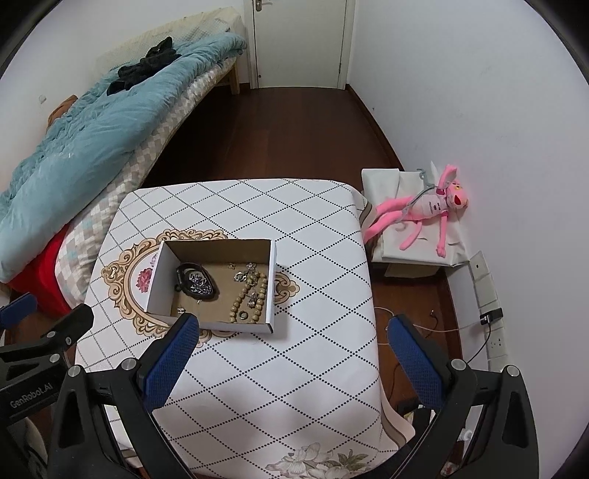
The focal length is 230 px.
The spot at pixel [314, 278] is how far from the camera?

35.4 cm, roughly.

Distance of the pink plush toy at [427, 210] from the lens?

67.0 cm, roughly.

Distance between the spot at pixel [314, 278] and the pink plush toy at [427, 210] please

Around 55.9 cm.

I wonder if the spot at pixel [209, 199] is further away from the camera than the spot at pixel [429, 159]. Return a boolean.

False

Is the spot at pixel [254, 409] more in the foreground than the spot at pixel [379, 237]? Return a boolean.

True

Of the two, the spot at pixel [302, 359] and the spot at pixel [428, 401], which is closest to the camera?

That's the spot at pixel [428, 401].

